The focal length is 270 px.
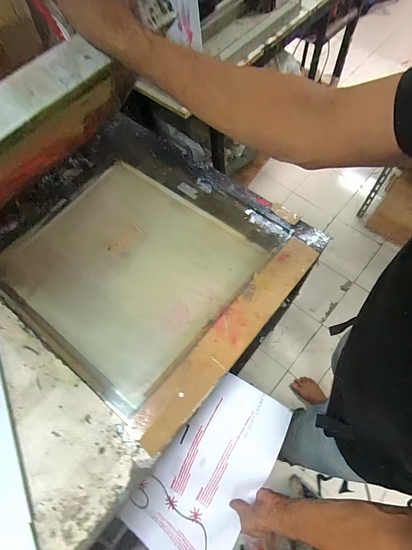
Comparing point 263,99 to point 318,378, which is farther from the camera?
point 318,378

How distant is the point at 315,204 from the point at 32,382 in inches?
61.93

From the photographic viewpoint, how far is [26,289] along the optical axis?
2.161 ft

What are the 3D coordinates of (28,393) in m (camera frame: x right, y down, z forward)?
(-0.341, 0.234, 0.523)

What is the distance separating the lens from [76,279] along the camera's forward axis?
681 millimetres

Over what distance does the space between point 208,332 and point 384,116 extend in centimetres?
42.2

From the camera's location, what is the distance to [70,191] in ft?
2.411

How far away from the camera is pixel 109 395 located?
0.516 metres

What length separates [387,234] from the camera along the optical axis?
1446 mm

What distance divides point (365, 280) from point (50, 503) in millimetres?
1481

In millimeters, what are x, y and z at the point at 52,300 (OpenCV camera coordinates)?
(-350, 68, 648)

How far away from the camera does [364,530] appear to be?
29.6 cm

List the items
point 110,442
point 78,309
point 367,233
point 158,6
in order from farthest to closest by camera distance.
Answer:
point 367,233
point 78,309
point 110,442
point 158,6

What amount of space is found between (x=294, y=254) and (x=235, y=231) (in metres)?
0.152

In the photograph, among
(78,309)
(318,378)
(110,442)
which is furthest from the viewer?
(318,378)

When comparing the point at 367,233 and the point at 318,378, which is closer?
the point at 318,378

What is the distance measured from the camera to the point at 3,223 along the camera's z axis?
0.685 meters

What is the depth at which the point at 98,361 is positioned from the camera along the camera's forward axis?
1.854 feet

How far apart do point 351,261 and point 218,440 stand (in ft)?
4.078

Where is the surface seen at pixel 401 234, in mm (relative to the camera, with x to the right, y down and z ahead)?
(1056, -205, 1421)

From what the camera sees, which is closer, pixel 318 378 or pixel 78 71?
pixel 78 71

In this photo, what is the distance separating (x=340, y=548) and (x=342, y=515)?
3.9cm

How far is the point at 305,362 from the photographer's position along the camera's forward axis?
4.004ft
